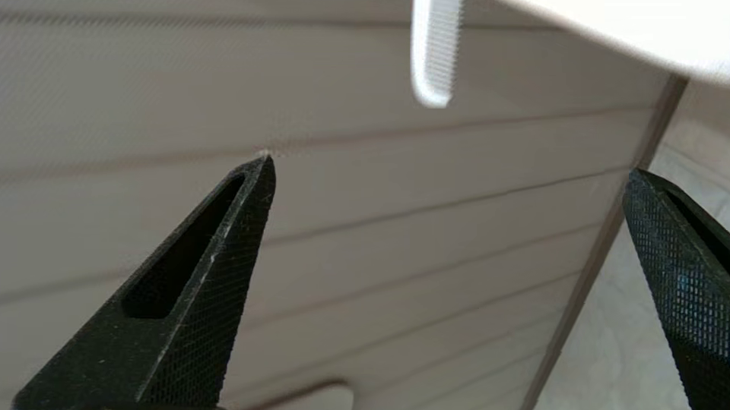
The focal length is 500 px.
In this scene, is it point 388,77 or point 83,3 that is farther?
point 388,77

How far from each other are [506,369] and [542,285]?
10.58 inches

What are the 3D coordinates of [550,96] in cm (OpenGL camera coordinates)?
(26.8, 15.8, -68.7)

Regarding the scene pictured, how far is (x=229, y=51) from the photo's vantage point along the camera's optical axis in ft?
1.420

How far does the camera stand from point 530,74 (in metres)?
0.641

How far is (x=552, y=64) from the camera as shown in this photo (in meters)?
0.653

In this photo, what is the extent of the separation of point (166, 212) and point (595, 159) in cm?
72.0

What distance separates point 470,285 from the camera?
866 millimetres

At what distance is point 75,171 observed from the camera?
0.430 meters

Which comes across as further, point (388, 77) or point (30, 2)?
point (388, 77)

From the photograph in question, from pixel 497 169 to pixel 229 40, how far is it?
436 mm

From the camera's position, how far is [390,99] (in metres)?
0.544

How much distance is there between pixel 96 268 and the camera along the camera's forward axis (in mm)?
489

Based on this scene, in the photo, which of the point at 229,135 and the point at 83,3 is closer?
the point at 83,3

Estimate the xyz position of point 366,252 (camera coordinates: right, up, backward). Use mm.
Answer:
(4, -64, -672)

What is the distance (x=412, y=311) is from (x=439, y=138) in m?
0.322

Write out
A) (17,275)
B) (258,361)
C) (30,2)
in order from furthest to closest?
(258,361)
(17,275)
(30,2)

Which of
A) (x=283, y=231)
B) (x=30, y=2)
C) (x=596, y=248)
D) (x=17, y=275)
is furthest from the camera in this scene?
(x=596, y=248)

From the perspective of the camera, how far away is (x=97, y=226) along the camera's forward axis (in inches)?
18.35

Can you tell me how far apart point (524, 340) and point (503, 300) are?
0.777 ft

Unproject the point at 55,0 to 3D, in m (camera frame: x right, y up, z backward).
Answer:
(-0.213, 0.142, -0.356)

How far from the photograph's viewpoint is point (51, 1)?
0.354 metres

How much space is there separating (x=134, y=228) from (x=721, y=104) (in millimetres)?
973
